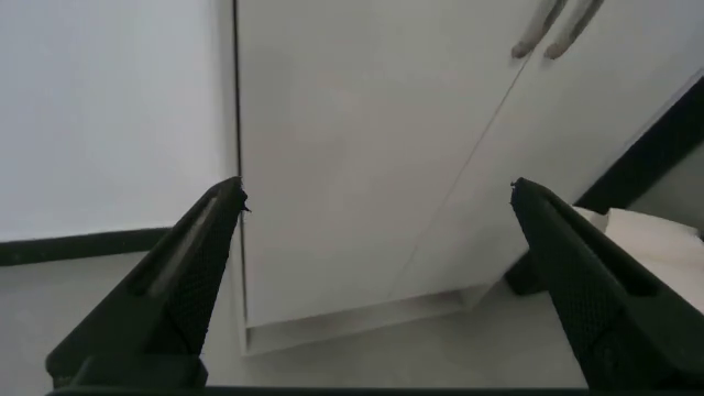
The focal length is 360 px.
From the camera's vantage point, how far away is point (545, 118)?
0.401 metres

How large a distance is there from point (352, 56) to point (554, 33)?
0.650 feet

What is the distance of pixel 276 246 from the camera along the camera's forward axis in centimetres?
38.4

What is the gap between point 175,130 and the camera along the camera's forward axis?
1.821 ft

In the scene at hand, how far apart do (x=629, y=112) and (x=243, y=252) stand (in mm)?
507

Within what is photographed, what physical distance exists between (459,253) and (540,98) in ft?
0.843

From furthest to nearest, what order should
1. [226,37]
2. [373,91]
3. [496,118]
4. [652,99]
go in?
1. [652,99]
2. [496,118]
3. [373,91]
4. [226,37]

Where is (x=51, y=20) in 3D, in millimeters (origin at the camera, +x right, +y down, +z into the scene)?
(-350, -213, 419)

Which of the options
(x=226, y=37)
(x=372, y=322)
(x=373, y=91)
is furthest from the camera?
(x=372, y=322)

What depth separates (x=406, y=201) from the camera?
0.414m

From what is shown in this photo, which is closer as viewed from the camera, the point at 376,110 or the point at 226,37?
the point at 226,37

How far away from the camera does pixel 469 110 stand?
0.350 m

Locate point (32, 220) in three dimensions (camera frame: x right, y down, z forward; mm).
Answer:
(-509, 29, 574)

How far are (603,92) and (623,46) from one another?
0.178 feet

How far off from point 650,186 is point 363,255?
0.437 meters

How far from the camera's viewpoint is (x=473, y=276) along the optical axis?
63.3 centimetres

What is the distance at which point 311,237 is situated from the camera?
15.59 inches

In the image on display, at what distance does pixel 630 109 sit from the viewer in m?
0.456

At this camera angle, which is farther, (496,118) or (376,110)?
(496,118)

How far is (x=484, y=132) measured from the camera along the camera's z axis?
381mm

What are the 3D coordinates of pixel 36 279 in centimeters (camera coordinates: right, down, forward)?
(-57.0, 14.2, 65.2)

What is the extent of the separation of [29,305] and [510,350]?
3.304 ft

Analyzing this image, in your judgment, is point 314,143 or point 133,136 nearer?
point 314,143
